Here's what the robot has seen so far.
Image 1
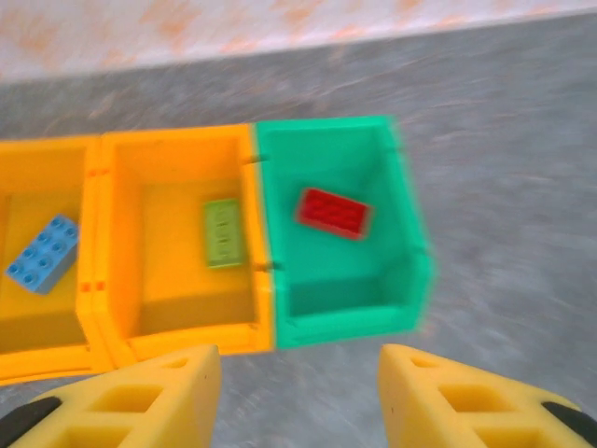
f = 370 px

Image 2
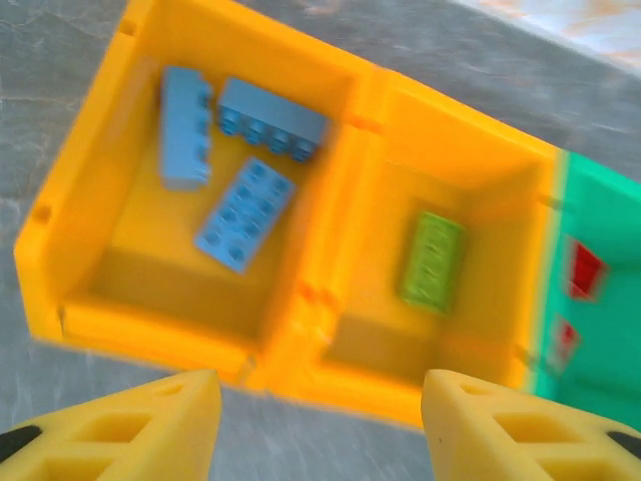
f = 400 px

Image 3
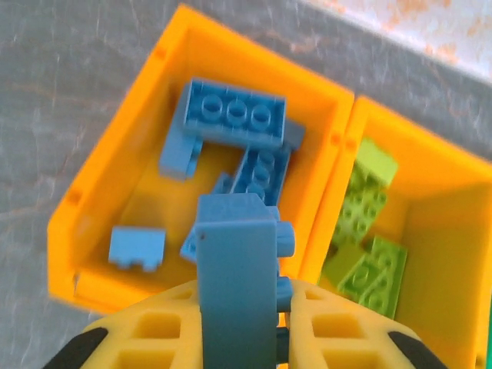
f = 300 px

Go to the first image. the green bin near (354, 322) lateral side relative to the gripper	Right.
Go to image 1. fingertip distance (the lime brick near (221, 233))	10.2 inches.
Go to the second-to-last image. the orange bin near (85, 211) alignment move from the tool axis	4.3 inches left, then 0.2 inches up.
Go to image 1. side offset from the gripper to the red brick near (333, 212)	1.3 inches right.
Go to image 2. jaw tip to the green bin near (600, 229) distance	11.1 inches.
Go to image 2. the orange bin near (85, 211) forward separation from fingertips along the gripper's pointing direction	3.8 inches.
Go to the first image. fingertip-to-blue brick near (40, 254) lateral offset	8.7 inches left.
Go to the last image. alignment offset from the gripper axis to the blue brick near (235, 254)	0.1 inches left, then 1.1 inches up.
